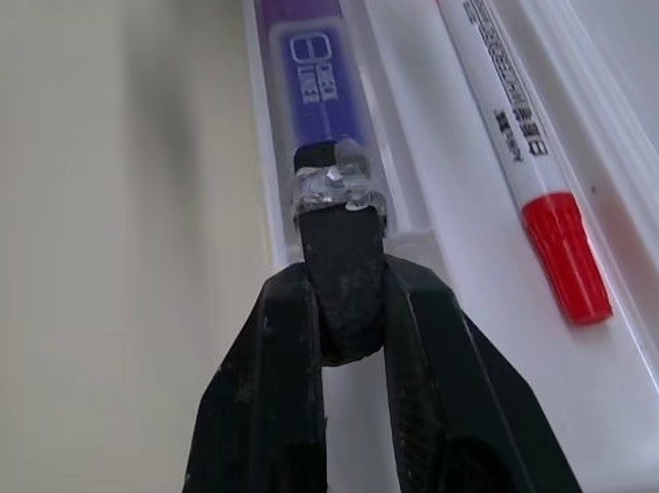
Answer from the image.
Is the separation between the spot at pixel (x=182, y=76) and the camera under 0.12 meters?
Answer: No.
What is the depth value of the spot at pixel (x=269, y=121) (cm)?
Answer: Looks like 15.7 centimeters.
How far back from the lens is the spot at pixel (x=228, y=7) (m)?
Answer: Estimated at 0.187 meters.
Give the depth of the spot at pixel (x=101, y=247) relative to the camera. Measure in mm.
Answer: It's 145 millimeters away.
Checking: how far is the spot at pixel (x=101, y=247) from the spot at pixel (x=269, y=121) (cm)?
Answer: Just about 6.0 centimeters.
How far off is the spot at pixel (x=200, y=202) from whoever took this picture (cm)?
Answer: It's about 15.2 centimeters away.
